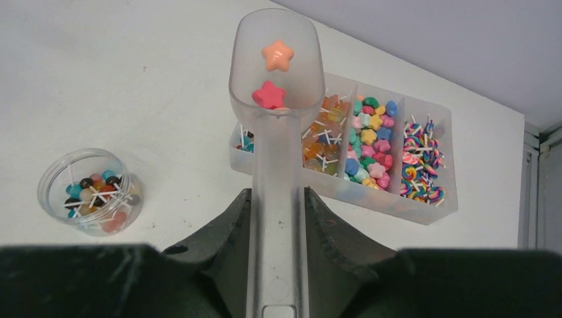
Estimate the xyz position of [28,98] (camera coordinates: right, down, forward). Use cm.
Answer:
(-35.9, -9.0, 40.2)

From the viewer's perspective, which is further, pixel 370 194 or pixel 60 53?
pixel 60 53

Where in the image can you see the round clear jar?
(89, 192)

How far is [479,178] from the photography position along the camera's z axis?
43.8 cm

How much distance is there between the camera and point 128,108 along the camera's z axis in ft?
1.364

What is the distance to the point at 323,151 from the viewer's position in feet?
1.282

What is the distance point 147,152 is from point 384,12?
0.454 m

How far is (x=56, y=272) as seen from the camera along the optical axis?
3.2cm

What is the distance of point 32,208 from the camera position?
332 millimetres

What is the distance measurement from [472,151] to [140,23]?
0.609m

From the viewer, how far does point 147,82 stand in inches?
17.45

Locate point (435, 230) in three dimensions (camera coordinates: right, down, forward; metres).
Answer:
(0.209, 0.093, 0.386)

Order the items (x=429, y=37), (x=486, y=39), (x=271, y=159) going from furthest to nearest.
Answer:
(x=429, y=37) > (x=486, y=39) > (x=271, y=159)

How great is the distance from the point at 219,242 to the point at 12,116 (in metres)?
0.470

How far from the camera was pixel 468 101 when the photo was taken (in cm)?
51.8

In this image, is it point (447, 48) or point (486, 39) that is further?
point (447, 48)

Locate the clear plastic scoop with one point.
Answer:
(295, 40)

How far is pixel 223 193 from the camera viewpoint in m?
0.372

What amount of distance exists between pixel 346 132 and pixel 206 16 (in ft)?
1.187
